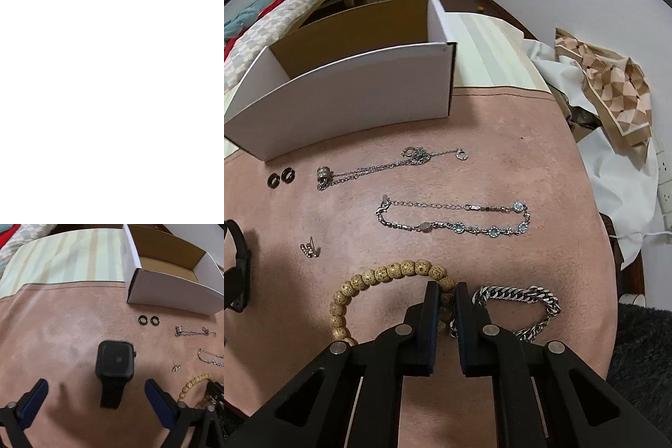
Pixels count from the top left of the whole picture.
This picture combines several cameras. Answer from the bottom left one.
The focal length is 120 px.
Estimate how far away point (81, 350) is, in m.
0.150
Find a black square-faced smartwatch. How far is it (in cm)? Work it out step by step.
Position in the image: (115, 361)
Edges: (95, 372), (133, 376)
Span in the image = √((133 - 95)² + (376 - 372)²) = 38 px
Real span ≈ 3.2 cm
Depth = focal length · real span / span in the image = 120 · 3.2 / 38 = 10.1 cm
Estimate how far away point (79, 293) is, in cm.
16.4
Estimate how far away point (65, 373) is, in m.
0.146
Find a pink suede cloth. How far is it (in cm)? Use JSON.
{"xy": [48, 337], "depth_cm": 15.5}
